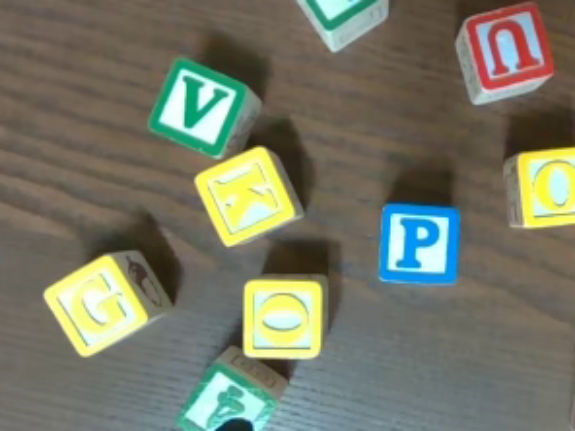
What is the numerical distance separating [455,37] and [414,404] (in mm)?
161

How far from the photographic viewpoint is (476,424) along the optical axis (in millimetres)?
265

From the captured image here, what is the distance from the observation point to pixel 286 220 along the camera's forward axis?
247 millimetres

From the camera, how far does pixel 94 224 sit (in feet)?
0.950

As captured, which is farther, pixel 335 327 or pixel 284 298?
pixel 335 327

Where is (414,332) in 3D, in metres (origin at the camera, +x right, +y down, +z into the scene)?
(0.055, 0.051, 0.269)

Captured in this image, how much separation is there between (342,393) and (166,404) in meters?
0.076

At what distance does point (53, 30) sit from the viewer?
0.292 metres

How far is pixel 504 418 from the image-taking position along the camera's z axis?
26.3 centimetres

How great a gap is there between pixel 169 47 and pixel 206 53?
0.016m

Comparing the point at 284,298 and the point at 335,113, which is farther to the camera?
the point at 335,113

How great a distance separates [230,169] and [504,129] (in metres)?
0.117

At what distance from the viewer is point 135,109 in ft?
0.942

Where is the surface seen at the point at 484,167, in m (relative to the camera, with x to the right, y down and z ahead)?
(0.086, -0.021, 0.265)

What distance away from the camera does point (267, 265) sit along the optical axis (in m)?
0.279

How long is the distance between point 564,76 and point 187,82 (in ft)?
0.516

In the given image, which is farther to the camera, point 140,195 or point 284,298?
point 140,195

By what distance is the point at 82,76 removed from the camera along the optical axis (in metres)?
0.291

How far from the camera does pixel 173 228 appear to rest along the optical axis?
28.5 cm

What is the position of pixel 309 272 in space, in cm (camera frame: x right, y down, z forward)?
(1.1, 2.5, 27.6)

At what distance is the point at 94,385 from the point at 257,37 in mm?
164
